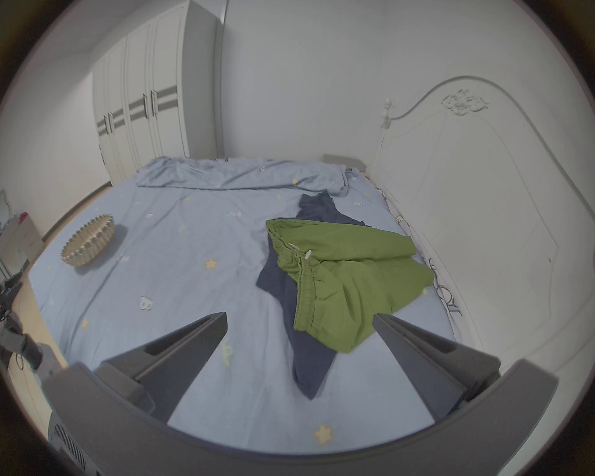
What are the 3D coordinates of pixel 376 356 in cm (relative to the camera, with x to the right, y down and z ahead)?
(15.9, 23.6, 25.6)

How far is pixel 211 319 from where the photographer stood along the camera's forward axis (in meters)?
0.075

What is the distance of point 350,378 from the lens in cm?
22.5

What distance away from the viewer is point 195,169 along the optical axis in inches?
31.54

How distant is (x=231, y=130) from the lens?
4.777 ft

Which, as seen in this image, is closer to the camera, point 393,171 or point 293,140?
point 393,171

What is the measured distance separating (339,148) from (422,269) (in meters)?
1.489

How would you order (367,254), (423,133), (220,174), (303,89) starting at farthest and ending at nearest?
1. (303,89)
2. (220,174)
3. (423,133)
4. (367,254)

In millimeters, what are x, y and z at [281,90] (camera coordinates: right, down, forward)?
(-152, -1394, 1187)

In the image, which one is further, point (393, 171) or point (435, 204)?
point (393, 171)

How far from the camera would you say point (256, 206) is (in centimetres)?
63.7

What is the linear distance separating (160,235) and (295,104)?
1.573 meters

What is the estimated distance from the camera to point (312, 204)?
2.164ft

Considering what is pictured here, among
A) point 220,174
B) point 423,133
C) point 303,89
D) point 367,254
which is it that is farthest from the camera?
point 303,89

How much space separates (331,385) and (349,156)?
1.812 meters

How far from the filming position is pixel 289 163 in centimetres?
89.8

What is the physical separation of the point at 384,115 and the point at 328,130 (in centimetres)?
66.3

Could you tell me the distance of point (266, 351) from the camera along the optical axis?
25.6 cm

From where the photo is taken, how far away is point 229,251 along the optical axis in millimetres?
441

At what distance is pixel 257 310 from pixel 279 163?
2.651 ft

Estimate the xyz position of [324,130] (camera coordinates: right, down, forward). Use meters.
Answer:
(0.275, -1.062, 1.406)

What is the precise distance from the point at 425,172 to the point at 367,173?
66.0cm
